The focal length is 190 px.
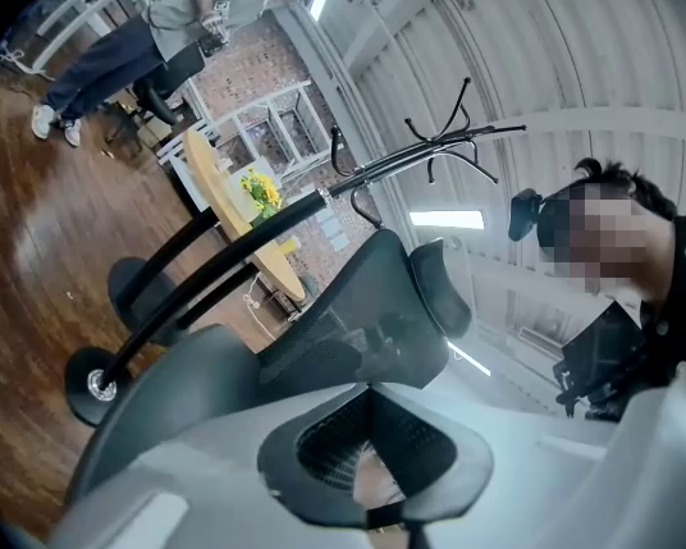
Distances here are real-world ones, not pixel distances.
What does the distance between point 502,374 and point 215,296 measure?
13.583 feet

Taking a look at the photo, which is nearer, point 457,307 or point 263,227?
point 263,227

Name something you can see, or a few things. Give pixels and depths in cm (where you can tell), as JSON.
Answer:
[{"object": "coat stand", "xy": [270, 229], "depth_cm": 39.7}, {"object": "yellow table", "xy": [222, 197]}]

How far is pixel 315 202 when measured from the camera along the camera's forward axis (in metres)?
0.415

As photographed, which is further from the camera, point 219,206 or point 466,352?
point 466,352

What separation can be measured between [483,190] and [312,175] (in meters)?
2.043

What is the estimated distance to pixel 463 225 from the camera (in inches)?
62.92

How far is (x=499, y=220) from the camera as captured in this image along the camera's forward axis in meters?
1.631

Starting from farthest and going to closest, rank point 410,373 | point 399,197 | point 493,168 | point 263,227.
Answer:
point 399,197, point 493,168, point 410,373, point 263,227

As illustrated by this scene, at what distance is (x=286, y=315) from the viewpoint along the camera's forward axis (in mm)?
2533

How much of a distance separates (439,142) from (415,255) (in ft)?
1.119

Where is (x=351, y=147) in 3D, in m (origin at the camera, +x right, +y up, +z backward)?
(0.080, 1.709, -2.360)

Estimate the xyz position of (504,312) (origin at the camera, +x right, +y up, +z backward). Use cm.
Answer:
(223.8, -52.2, -212.1)

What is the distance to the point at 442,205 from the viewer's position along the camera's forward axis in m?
2.086

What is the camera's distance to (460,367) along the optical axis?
323.5 centimetres

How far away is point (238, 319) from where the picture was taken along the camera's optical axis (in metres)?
1.562

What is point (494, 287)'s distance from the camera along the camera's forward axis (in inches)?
82.56

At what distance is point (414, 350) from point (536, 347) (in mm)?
2545
